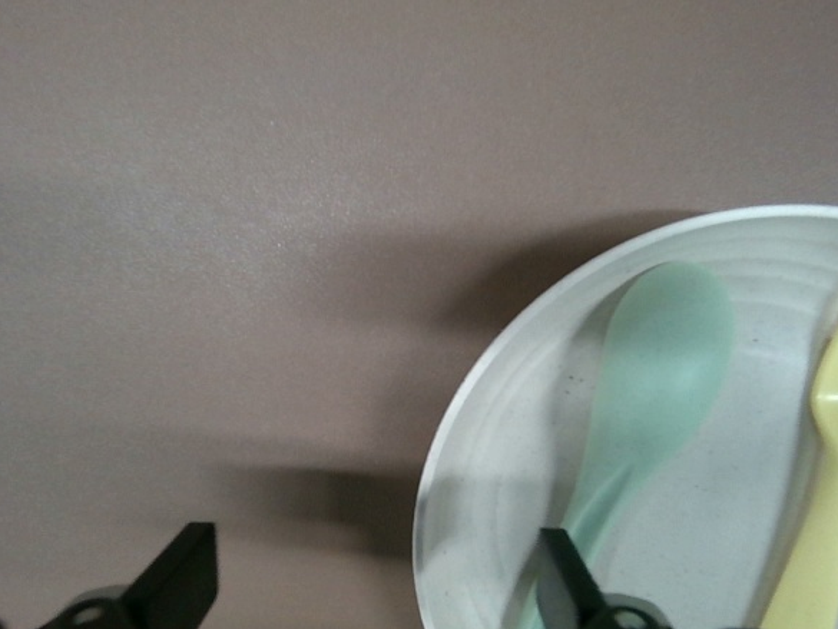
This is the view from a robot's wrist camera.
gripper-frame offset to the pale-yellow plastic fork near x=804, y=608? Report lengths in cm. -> Travel 13.8 cm to the right, 2.3 cm down and 1.3 cm forward.
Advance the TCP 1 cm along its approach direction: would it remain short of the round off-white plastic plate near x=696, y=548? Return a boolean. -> true
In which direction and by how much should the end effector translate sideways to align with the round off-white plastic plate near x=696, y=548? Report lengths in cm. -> 10.6 cm to the right to line up with the round off-white plastic plate near x=696, y=548.
